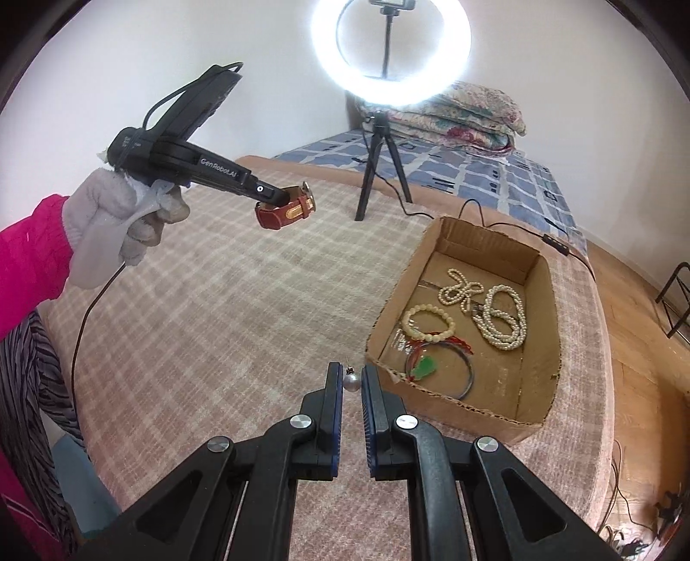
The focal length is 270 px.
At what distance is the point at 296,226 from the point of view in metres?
0.436

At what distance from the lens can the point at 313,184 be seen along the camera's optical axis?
557 mm

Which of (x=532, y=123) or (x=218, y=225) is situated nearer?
(x=218, y=225)

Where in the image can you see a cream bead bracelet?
(429, 324)

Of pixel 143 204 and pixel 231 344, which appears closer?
pixel 143 204

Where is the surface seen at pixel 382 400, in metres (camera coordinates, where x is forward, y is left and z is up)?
(0.087, -0.012, -0.035)

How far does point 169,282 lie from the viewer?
1.132 ft

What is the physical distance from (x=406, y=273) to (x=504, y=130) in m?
0.995

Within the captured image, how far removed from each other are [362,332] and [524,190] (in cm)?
80.4

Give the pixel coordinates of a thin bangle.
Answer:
[468,376]

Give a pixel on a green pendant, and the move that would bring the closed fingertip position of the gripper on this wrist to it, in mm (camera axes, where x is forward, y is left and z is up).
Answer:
[425,368], offset (115, -75, -29)

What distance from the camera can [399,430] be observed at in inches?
2.80

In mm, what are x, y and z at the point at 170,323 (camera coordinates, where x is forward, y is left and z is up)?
(295, 232, -30)

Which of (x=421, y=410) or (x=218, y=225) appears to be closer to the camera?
(x=421, y=410)

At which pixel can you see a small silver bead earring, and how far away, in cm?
(352,382), 11.9 cm

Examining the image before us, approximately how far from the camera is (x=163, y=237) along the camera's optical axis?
0.430m

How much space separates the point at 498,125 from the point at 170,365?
1.225 meters

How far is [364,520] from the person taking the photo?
0.159 meters

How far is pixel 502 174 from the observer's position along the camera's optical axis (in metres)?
0.768

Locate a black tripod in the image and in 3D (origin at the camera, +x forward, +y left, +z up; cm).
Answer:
[370,170], at (42.7, -4.2, 22.7)

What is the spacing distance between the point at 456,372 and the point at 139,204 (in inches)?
12.69

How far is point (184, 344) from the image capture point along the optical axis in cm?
27.3

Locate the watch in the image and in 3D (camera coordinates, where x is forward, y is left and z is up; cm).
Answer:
[287, 212], at (22.4, 5.3, 7.8)
